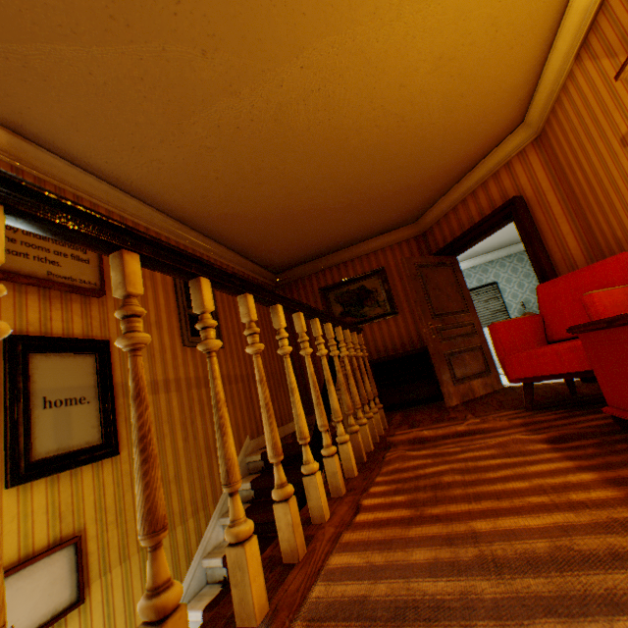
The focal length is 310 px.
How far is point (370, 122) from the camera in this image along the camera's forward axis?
334 centimetres

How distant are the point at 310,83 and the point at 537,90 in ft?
8.34

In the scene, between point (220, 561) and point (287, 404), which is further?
point (287, 404)

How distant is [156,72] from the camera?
2.38m

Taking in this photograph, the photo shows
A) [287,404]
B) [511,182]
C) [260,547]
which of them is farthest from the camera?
[287,404]

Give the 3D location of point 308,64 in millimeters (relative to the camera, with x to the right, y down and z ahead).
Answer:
(-44, -2058, 2588)

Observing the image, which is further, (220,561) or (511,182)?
(511,182)

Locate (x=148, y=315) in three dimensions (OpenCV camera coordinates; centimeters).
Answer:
(-181, 2, 343)

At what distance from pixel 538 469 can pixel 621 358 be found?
73 centimetres

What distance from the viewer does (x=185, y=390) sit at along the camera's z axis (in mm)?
3615

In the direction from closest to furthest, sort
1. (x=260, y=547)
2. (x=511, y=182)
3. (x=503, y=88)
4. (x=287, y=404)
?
(x=260, y=547) → (x=503, y=88) → (x=511, y=182) → (x=287, y=404)

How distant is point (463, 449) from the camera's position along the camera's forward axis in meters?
2.11

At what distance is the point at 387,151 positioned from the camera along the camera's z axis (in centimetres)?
385

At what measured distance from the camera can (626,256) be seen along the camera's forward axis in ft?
8.90

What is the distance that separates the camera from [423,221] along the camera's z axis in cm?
579

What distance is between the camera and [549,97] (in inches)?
132

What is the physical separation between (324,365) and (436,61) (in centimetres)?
289

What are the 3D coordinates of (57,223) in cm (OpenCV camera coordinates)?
(-63, -22, 77)

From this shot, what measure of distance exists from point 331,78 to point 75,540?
13.5 feet

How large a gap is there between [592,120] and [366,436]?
11.8 feet

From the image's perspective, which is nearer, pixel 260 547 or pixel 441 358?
pixel 260 547

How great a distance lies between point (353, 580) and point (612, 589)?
700mm

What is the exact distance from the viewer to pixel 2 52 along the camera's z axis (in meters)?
2.05
